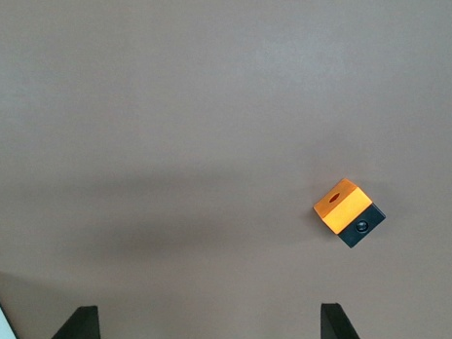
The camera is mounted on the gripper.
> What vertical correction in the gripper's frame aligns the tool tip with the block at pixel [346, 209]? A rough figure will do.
Down by 4 cm.
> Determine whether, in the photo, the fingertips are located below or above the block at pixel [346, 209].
Below.
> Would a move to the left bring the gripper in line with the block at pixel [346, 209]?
No.
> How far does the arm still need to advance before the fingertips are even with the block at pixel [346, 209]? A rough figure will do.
Roughly 38 cm.
